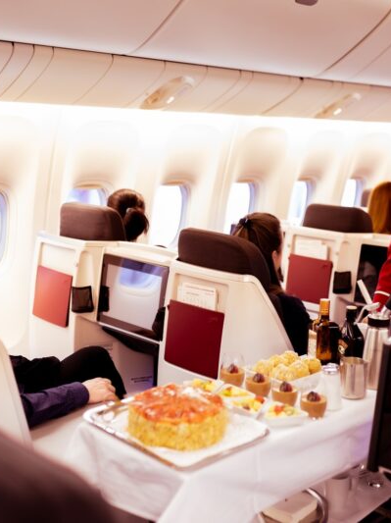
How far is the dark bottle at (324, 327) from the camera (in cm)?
277.0
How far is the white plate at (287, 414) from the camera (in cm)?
219.3
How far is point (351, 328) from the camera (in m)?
2.729
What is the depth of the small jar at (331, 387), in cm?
236.9
